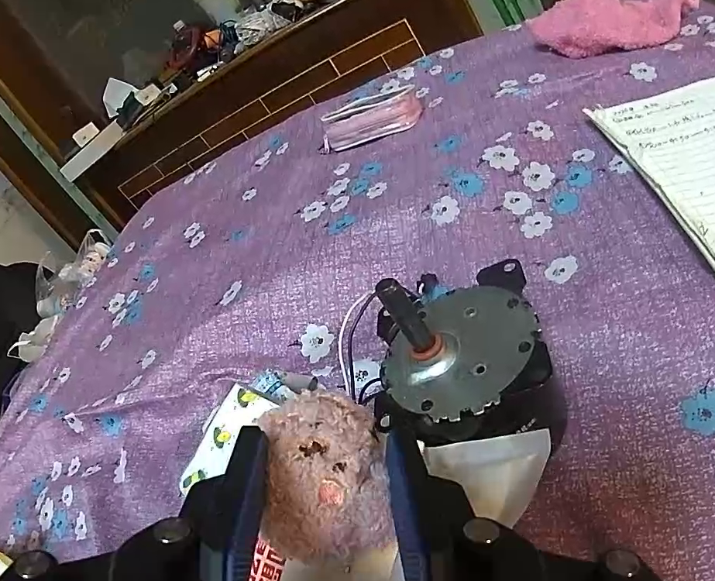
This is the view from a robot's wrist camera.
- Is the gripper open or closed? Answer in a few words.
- Open, with fingers apart
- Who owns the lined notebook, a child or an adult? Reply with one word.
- Unknown
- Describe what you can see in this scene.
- A purple cloth with white and blue flowers covers a wide surface, with a motor, a fluffy pink item and some packets near the gripper. A lined paper with handwriting lies on the right, and a pink fuzzy cloth is at the top. Behind it is a wooden panel with a cluttered ledge.
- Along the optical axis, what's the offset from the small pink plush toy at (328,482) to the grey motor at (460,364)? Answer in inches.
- 1 inch
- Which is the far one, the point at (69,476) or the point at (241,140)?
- the point at (241,140)
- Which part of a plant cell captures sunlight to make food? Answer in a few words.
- The chloroplast
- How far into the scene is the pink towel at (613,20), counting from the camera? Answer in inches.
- 14 inches
